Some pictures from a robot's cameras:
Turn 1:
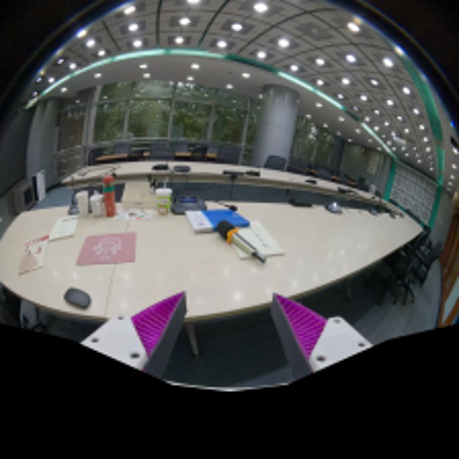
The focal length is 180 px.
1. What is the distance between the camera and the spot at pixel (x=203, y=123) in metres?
Around 4.93 meters.
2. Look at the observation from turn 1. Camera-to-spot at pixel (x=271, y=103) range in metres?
Around 3.61 meters.
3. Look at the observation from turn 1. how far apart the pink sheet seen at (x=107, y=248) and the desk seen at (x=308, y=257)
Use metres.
Around 0.87 meters.
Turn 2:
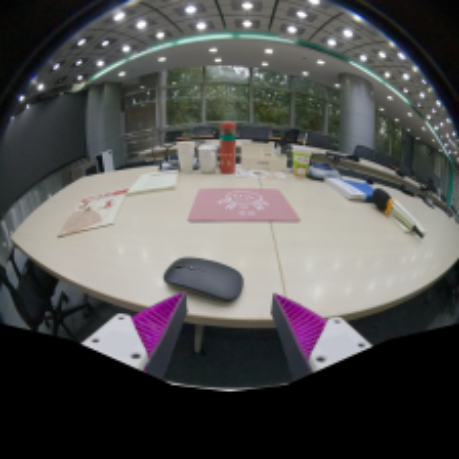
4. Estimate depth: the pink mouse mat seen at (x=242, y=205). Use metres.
Around 0.46 meters.
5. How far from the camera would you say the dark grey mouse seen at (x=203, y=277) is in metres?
Around 0.23 meters.
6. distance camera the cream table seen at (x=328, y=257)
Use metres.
Around 0.29 meters.
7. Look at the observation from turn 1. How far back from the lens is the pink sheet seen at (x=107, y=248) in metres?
Around 0.59 meters.
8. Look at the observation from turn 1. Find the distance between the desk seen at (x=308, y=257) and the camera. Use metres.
Around 0.77 meters.
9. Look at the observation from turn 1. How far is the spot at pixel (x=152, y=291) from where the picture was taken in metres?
Around 0.48 meters.
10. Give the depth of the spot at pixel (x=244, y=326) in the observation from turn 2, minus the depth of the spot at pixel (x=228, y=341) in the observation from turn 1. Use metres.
-0.89 meters.
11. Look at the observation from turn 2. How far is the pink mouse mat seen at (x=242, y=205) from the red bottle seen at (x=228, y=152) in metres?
Around 0.34 meters.
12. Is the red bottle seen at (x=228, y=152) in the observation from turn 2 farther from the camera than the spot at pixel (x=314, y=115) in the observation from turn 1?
No.
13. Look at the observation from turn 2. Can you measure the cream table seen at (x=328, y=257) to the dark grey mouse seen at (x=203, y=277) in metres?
Around 0.22 meters.
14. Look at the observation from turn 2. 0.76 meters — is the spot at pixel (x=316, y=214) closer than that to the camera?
Yes.
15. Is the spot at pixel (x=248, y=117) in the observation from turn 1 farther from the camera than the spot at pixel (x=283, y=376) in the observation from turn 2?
Yes.
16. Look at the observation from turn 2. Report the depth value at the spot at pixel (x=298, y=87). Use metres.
Around 3.86 meters.
